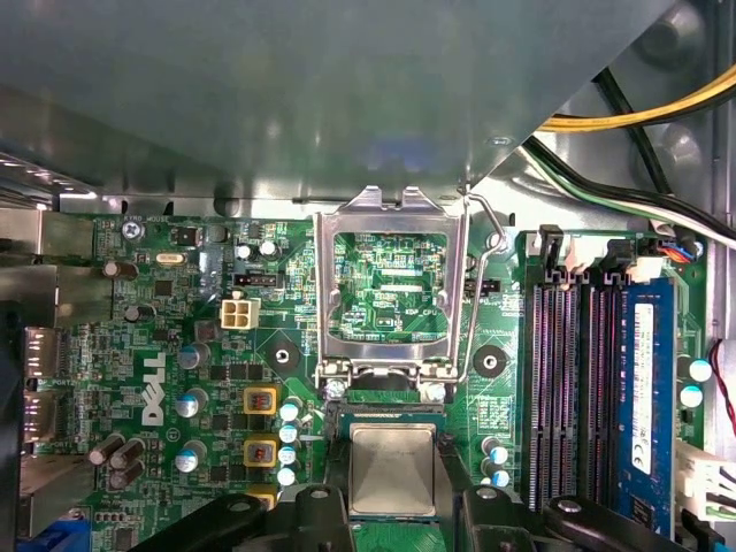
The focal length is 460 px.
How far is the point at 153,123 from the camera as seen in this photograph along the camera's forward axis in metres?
0.10

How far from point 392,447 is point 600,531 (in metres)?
0.07

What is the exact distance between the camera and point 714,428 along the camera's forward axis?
174mm

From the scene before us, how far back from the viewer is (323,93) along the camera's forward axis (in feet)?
0.26

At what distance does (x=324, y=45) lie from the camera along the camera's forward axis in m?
0.06

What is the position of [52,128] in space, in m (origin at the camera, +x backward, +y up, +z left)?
(-0.099, 0.034, 0.070)

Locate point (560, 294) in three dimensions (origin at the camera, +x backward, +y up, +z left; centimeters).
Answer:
(-16.2, -0.5, -6.9)

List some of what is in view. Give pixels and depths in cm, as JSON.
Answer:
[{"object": "green motherboard", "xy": [174, 346], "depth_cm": 16.5}, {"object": "cpu", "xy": [391, 466], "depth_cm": 15.6}]

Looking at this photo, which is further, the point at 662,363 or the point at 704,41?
the point at 704,41

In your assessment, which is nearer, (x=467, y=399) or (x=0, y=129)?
(x=0, y=129)

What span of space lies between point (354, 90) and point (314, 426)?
0.405 feet

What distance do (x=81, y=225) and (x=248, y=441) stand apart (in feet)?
0.31

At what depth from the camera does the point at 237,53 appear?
0.07m

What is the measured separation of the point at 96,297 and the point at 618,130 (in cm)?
20.5

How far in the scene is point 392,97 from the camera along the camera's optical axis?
7.8 cm

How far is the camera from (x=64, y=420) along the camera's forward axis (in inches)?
6.38

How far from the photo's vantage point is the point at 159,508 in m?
0.16

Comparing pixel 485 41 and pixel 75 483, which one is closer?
pixel 485 41
